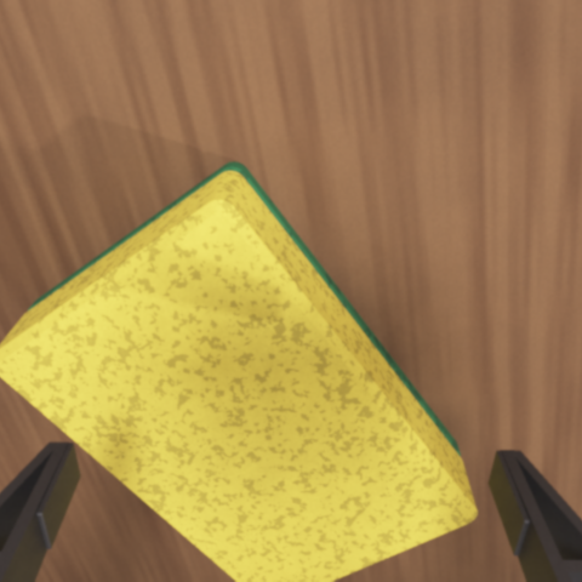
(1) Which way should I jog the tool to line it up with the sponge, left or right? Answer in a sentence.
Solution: The answer is left.
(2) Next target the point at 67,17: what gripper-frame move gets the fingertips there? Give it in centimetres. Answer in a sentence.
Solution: That's 4.6 cm to the left, 6.3 cm up and 6.4 cm forward.
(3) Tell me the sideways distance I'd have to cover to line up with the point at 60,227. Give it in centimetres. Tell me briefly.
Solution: From here, 5.7 cm to the left.
